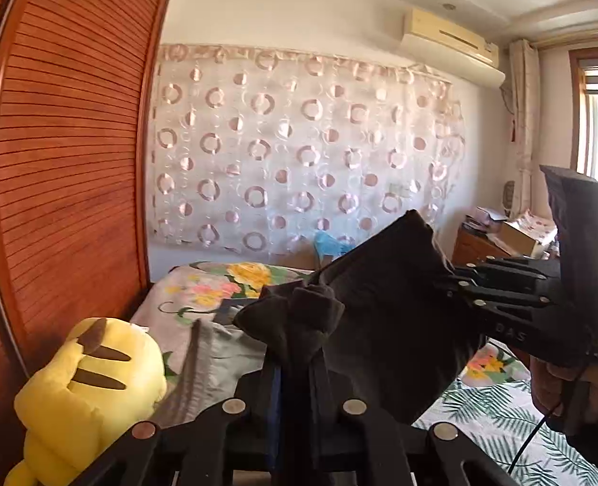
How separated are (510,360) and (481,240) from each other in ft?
5.19

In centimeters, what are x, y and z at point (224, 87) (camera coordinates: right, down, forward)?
(-46.6, -101.0, 167.2)

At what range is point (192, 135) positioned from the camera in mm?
1747

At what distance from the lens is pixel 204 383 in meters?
0.21

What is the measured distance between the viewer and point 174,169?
180.0cm

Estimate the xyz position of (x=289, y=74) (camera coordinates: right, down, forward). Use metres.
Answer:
(-0.056, -1.085, 1.677)

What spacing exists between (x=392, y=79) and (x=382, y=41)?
0.29 meters

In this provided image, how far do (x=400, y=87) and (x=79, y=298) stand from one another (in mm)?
2052

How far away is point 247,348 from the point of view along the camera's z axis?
24.5 centimetres

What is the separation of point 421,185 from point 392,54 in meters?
0.95

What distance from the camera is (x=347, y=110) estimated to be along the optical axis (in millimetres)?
1760

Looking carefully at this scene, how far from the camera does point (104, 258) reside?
2.422 ft

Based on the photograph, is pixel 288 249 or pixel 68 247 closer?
pixel 68 247

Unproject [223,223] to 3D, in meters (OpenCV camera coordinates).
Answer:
(-0.497, -0.134, 1.918)

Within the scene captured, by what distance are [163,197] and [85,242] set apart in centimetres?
130.4

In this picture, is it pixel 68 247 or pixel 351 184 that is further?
pixel 351 184

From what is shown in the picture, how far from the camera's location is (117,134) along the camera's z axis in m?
0.73

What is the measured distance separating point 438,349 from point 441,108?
2114 mm

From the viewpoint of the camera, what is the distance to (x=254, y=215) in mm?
1915

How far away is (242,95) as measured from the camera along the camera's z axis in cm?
169.6

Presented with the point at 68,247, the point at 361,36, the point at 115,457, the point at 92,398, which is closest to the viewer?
the point at 115,457

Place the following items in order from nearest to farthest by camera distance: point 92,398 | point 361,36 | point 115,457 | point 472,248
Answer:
point 115,457 → point 92,398 → point 361,36 → point 472,248

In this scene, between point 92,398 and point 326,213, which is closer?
point 92,398
